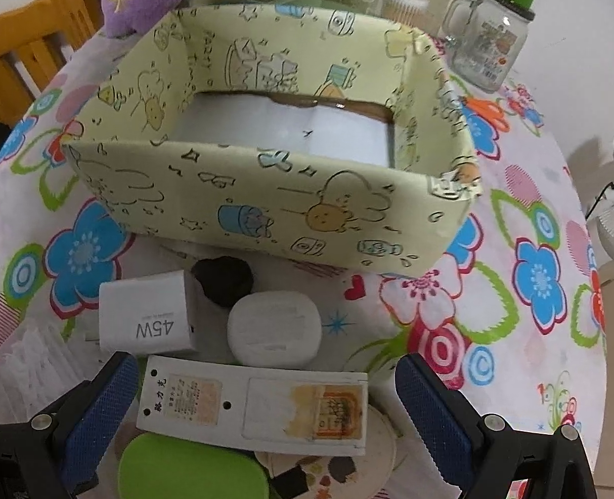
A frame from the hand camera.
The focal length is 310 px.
what is distance of the white rounded case at 273,328 to the camera
(A) 16.4cm (B) 9.1cm (C) 29.7cm
(A) 16.4cm
Work out how far the green oval case at 193,492 is from the camera's viewpoint.
(A) 7.1cm (B) 12.8cm
(B) 12.8cm
Range to the round coaster at 339,472?
(A) 14.2cm (B) 7.1cm (C) 3.6cm (D) 28.1cm
(A) 14.2cm
Distance of the pale green cartoon-print storage box at 268,219 from the lens?
(A) 14.9cm (B) 9.9cm
(A) 14.9cm
Does pixel 157,165 appear deeper in the image than pixel 234,202?
(A) Yes (B) No
(B) No
I want to know how far pixel 497,408 is from the camera.
(A) 5.7cm (B) 17.1cm (C) 9.9cm
(B) 17.1cm
